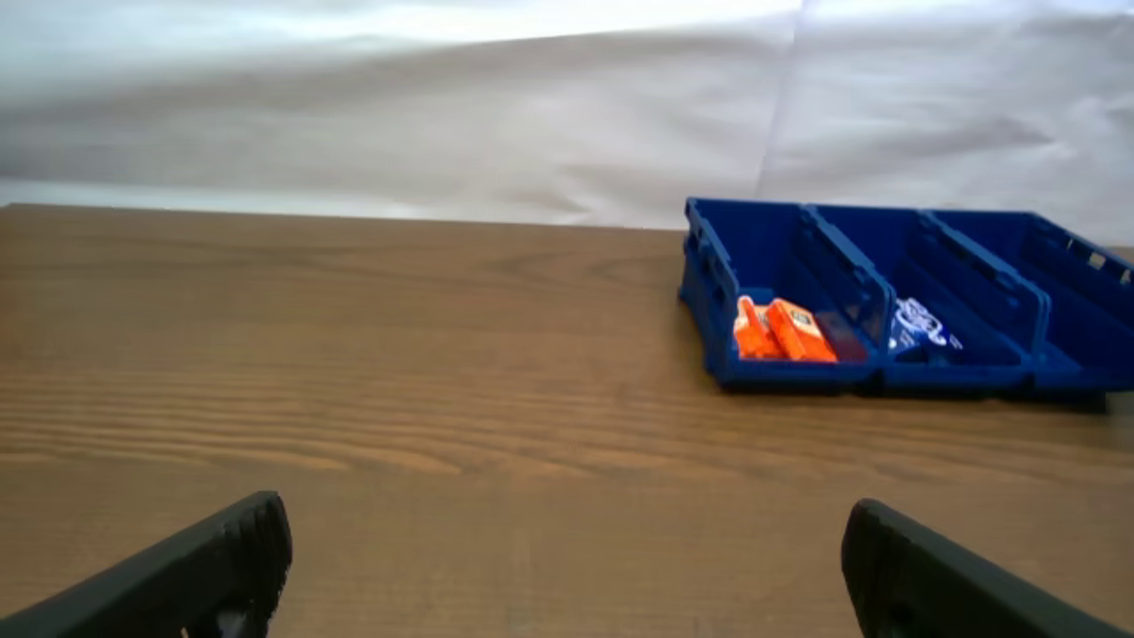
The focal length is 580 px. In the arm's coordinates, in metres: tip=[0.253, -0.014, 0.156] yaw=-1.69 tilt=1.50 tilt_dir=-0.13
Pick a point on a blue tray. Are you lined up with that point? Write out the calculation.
Blue tray: pixel (1025, 289)
Going straight down, the gripper lands: below the picture
Gap right in the picture ≈ 0.285 m
Gap up in the picture ≈ 0.271 m
Picture right, in the arm's axes = (cos(yaw), sin(yaw)) = (cos(-1.69), sin(-1.69)) = (-0.119, -0.993)
Picture up, in the arm's axes = (-sin(yaw), cos(yaw)) = (0.993, -0.119)
Move = gap right · picture right + gap up · picture up = 0.285 · (-0.119, -0.993) + 0.271 · (0.993, -0.119) = (0.235, -0.315) m
Goal = tip + move = (0.253, -0.014) + (0.235, -0.315) = (0.488, -0.329) m
Length of the move = √(0.235² + (-0.315)²) = 0.393 m
Lined up (within 0.02 m)? 0.393 ≥ 0.02, so no
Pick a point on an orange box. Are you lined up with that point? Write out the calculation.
Orange box: pixel (792, 325)
Going straight down, the gripper lands: below the picture
Gap right in the picture ≈ 0.151 m
Gap up in the picture ≈ 0.276 m
Picture right, in the arm's axes = (cos(yaw), sin(yaw)) = (cos(-1.69), sin(-1.69)) = (-0.119, -0.993)
Picture up, in the arm's axes = (-sin(yaw), cos(yaw)) = (0.993, -0.119)
Move = gap right · picture right + gap up · picture up = 0.151 · (-0.119, -0.993) + 0.276 · (0.993, -0.119) = (0.256, -0.183) m
Goal = tip + move = (0.253, -0.014) + (0.256, -0.183) = (0.509, -0.197) m
Length of the move = √(0.256² + (-0.183)²) = 0.315 m
Lined up (within 0.02 m)? 0.315 ≥ 0.02, so no
